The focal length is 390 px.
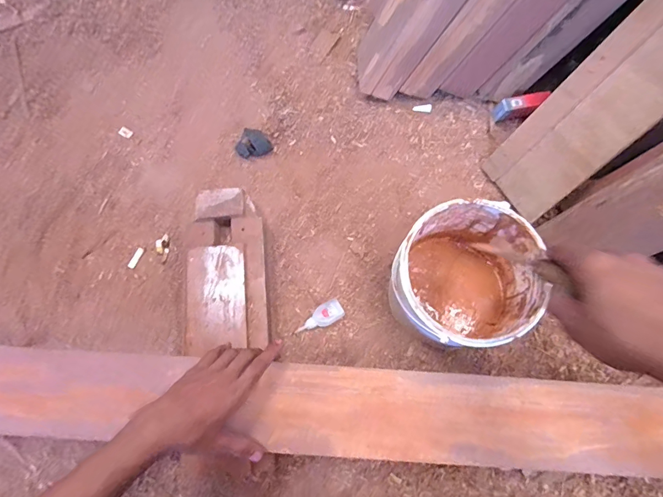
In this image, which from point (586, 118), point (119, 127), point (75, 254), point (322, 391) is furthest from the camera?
point (119, 127)

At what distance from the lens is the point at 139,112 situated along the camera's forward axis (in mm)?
791

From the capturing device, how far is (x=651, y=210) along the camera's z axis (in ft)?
1.545

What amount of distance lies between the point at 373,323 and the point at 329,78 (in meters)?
0.493

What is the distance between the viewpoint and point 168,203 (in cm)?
72.0

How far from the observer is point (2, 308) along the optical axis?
66.4 centimetres

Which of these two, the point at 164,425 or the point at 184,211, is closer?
the point at 164,425

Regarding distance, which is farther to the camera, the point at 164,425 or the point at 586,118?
the point at 586,118

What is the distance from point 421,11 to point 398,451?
2.019ft

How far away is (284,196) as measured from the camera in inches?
27.97

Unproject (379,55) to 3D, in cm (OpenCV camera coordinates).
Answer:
(8.5, -33.4, 66.5)

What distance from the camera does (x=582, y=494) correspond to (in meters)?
0.533

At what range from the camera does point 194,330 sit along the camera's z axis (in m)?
0.588

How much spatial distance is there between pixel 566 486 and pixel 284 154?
700 mm

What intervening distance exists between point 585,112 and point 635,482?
1.788 ft

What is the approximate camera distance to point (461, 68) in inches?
26.75

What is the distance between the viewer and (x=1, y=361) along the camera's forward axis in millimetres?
522

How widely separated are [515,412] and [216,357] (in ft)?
1.222

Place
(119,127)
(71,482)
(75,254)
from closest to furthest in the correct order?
(71,482) < (75,254) < (119,127)

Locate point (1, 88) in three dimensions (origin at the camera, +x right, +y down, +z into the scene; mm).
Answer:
(-662, -321, 803)

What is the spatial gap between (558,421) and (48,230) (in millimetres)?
854

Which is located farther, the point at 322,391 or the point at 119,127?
the point at 119,127

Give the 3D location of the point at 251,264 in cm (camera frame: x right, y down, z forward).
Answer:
(-12.8, 2.5, 62.4)
